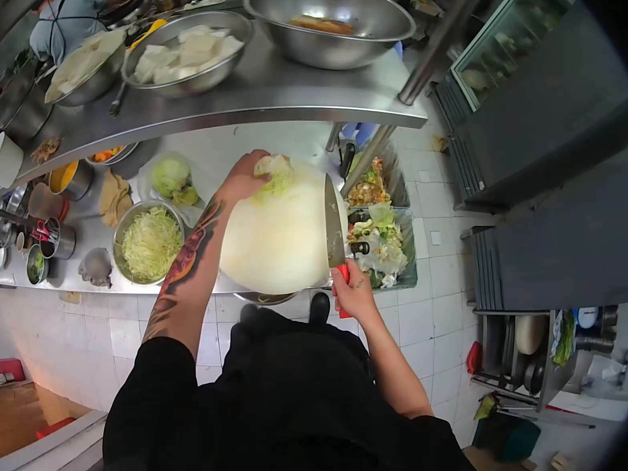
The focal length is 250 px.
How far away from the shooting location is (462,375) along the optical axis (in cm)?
142.7

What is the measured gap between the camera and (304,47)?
0.26m

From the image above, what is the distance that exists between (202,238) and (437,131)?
2072 mm

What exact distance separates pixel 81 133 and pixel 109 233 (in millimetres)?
474

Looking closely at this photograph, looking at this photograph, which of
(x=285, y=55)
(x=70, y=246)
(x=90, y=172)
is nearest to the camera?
(x=285, y=55)

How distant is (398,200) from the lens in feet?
3.57

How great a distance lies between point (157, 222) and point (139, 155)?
34.0cm

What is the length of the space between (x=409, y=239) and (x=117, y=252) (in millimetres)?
1099

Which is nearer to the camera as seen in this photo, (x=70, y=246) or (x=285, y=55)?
(x=285, y=55)

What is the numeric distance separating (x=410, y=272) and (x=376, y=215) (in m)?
0.29

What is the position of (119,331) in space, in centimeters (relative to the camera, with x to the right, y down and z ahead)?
(-127.8, 63.9, 116.6)

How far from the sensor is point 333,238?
57.0cm

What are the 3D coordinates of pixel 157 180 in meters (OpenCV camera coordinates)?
(-0.448, -0.165, 0.602)

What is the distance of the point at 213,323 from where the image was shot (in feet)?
4.26

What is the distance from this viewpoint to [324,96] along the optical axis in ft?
1.19

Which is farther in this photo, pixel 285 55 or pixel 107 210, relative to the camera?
pixel 107 210

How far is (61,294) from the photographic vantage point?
969 millimetres

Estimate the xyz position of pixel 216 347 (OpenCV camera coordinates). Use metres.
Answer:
(-0.578, 0.678, 1.295)

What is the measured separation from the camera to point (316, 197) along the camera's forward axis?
63.9 centimetres

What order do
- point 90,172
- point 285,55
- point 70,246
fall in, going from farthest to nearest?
1. point 90,172
2. point 70,246
3. point 285,55

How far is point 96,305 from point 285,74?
172.4cm

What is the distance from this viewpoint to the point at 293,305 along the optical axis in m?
1.45
